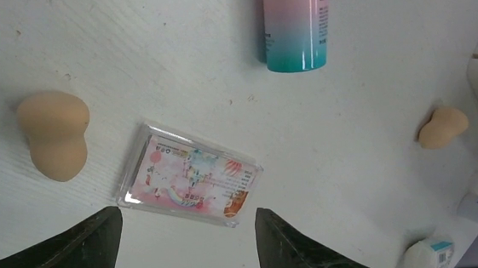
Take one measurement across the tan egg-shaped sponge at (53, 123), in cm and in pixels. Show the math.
Physical size ~ 5.1 cm
Edge pixels: (53, 92), (53, 179)
Apparent size = 179 - 92 = 87 px
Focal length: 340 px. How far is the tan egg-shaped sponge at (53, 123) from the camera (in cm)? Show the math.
Depth = focal length * physical size / apparent size = 340 * 5.1 / 87 = 19.9 cm
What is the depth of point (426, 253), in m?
0.48
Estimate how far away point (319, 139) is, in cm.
33.5
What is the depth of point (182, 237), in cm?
29.9
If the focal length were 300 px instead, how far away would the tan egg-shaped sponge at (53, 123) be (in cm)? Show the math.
Depth = focal length * physical size / apparent size = 300 * 5.1 / 87 = 17.6 cm
